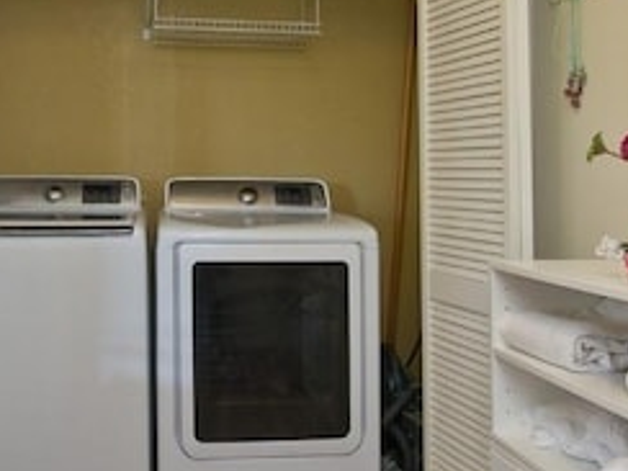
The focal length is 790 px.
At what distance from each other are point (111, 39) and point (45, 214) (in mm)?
829

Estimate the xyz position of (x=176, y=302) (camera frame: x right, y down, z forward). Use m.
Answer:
(-0.43, 0.21, 2.40)

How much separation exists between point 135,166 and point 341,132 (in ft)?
2.81

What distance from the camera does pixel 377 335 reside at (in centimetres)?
255

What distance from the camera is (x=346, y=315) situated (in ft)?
8.30

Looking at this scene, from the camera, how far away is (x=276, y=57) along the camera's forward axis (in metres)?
3.18

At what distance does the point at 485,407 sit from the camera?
2.21 metres

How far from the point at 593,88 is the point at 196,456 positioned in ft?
5.18

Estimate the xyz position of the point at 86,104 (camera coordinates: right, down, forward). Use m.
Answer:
(-0.90, -0.52, 3.00)

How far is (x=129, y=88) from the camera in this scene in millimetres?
3039

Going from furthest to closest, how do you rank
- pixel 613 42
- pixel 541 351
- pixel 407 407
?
pixel 407 407 > pixel 613 42 > pixel 541 351

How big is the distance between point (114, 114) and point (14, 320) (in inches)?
40.9

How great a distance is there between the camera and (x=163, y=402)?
7.92 feet

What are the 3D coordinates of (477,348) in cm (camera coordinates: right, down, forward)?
(44, 31, 223)

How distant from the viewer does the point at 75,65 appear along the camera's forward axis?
2985 mm

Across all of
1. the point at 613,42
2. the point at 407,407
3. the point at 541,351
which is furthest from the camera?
the point at 407,407

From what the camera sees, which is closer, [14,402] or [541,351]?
[541,351]

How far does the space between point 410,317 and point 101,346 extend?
4.76 ft

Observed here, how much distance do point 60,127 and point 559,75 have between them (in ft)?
5.94

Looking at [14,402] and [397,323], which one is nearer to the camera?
[14,402]

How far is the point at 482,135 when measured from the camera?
219 cm

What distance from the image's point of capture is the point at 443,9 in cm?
237

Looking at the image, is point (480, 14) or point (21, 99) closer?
point (480, 14)
